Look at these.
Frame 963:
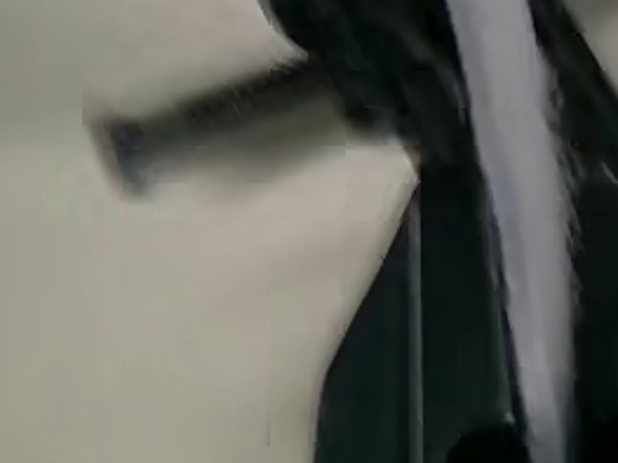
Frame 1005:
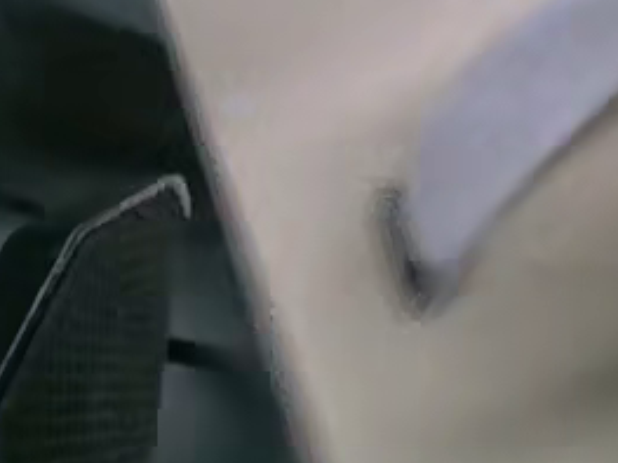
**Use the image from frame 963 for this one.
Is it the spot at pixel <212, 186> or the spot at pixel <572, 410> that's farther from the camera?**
In terms of distance to the camera, between the spot at pixel <212, 186> and the spot at pixel <572, 410> the larger belongs to the spot at pixel <212, 186>.

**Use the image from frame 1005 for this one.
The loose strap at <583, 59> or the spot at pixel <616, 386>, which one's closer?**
Between the spot at pixel <616, 386> and the loose strap at <583, 59>, the one that comes first in depth is the loose strap at <583, 59>.

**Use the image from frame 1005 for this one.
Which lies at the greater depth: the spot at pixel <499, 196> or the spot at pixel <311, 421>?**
Given the spot at pixel <499, 196> and the spot at pixel <311, 421>, the farther one from the lens is the spot at pixel <311, 421>.

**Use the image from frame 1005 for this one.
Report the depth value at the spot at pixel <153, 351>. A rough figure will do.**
In camera coordinates, the spot at pixel <153, 351> has a depth of 10 cm.

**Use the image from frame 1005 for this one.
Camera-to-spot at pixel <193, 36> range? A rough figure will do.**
Measured from the camera, the spot at pixel <193, 36> is 21 cm away.

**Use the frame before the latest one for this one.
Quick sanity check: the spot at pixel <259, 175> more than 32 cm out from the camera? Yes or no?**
no

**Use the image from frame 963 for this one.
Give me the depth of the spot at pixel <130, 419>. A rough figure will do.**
From where the picture was taken, the spot at pixel <130, 419> is about 17 cm away.

